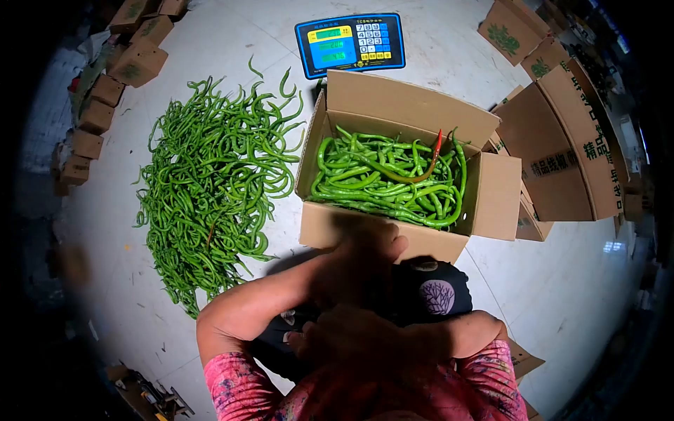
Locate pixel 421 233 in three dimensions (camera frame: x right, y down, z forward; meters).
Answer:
(0.153, 0.040, 0.403)

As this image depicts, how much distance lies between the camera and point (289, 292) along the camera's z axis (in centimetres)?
26.8

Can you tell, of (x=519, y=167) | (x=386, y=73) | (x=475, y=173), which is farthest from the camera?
(x=386, y=73)

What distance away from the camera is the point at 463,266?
2.508 ft

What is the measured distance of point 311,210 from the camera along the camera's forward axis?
15.73 inches

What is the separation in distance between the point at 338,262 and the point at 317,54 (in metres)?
0.446

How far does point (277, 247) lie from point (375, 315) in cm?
58.8

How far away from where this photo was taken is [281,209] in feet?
2.410

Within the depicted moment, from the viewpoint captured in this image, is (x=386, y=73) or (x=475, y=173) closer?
(x=475, y=173)

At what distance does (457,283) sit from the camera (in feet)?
0.926

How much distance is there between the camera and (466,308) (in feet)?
0.885

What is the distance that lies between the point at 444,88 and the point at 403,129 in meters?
0.573

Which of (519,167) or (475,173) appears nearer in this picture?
(519,167)

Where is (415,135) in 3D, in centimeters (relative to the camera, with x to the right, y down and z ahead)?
(15.6, -17.0, 43.5)

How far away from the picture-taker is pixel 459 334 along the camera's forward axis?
0.212 m

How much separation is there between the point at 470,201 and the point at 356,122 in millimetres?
307

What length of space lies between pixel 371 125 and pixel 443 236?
0.279 meters

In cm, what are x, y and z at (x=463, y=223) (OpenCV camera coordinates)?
(27.6, 2.6, 44.6)

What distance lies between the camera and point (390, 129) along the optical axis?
43.6 centimetres

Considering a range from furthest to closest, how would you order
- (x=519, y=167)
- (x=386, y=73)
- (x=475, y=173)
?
(x=386, y=73)
(x=475, y=173)
(x=519, y=167)

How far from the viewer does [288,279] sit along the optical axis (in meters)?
0.278

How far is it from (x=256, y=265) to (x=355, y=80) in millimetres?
673
